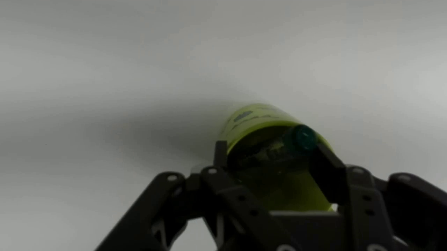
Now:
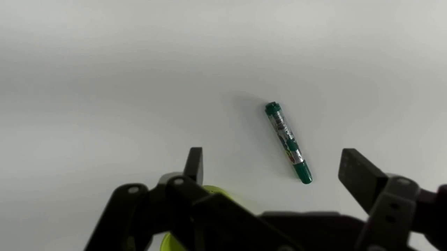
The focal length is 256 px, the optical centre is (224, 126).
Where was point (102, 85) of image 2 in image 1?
out of view
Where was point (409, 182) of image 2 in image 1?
on the gripper
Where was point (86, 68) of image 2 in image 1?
out of view
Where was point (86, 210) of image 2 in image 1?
[82, 95]
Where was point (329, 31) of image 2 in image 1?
out of view
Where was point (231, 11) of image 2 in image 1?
out of view
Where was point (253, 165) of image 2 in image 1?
[341, 108]
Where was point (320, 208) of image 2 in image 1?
hidden
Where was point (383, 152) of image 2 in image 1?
out of view
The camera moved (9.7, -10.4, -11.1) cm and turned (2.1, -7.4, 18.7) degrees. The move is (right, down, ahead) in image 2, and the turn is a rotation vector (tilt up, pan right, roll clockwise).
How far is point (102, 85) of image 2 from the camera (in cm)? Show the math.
In image 1: out of view, so can't triangulate
Depth by eye ≈ 33.8 cm
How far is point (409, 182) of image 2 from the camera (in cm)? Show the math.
In image 1: it moves with the camera, so can't triangulate
Depth by eye ≈ 11.5 cm
